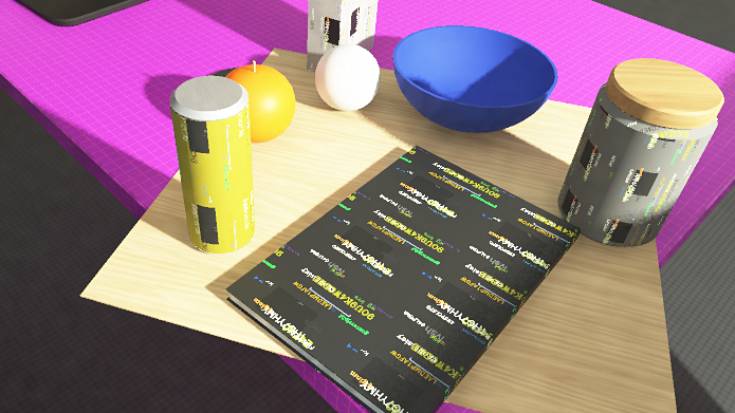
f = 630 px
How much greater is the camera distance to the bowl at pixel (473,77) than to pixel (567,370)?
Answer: 262 millimetres
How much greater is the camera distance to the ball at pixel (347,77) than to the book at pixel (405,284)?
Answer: 139 millimetres
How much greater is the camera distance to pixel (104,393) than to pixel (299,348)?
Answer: 661 millimetres
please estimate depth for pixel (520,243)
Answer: 513 millimetres
